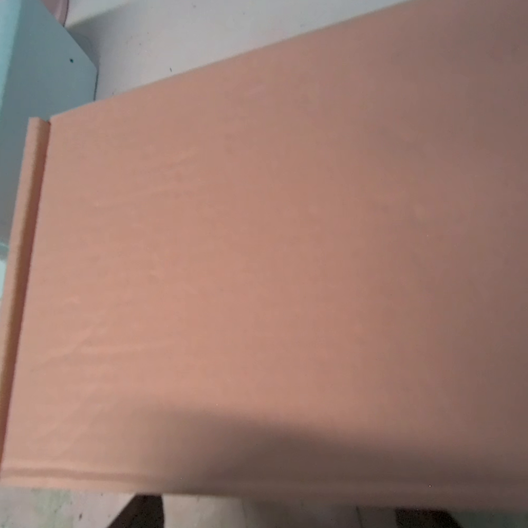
Are my fingertips within 100 millimetres of the box at (307, 250)? Return a boolean.
=> True
